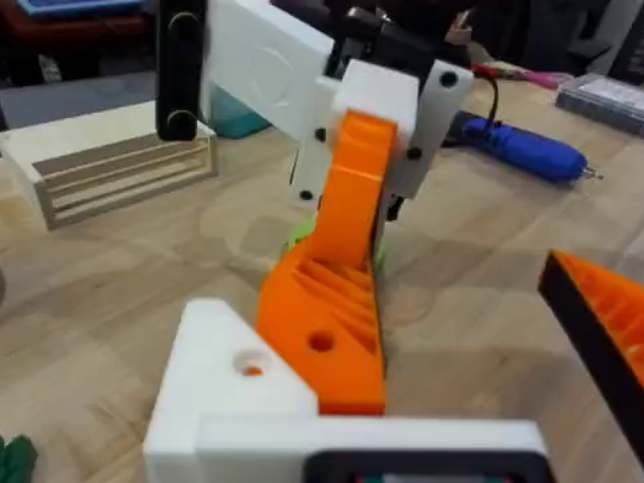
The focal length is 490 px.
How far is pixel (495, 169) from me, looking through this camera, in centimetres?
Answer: 62.4 cm.
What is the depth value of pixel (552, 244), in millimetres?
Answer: 503 mm.
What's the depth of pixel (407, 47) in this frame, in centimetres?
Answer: 21.7 cm.
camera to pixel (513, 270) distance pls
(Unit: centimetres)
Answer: 46.4 cm.
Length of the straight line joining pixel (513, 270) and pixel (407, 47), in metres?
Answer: 0.307 m.
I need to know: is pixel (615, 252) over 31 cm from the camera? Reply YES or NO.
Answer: YES.
